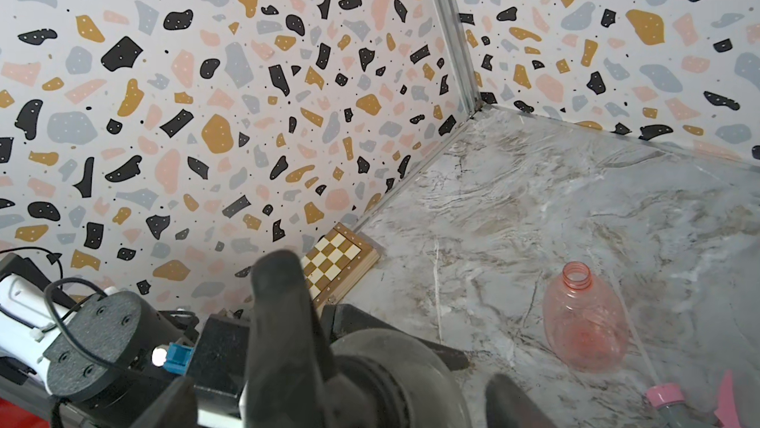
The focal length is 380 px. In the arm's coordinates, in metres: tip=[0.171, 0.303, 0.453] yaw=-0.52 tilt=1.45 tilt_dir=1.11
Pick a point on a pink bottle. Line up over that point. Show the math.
Pink bottle: at (583, 309)
Going straight down, the gripper lands at: (344, 396)
Error right in the picture ≈ 0.128 m
Error up in the picture ≈ 0.219 m
Picture right, in the arm's axes = (cos(yaw), sin(yaw)) = (cos(-0.52), sin(-0.52)) = (0.868, -0.497)
Picture up, in the arm's axes = (-sin(yaw), cos(yaw)) = (0.497, 0.868)
Move = error right * picture right + error up * picture up = 0.128 * (0.868, -0.497) + 0.219 * (0.497, 0.868) = (0.220, 0.126) m
Target = tip + move = (0.171, 0.303) + (0.220, 0.126) = (0.391, 0.429) m
Length of the move = sqrt(0.220^2 + 0.126^2) = 0.254 m
Lined up to begin with (within 0.02 m)? 0.254 >= 0.02, so no
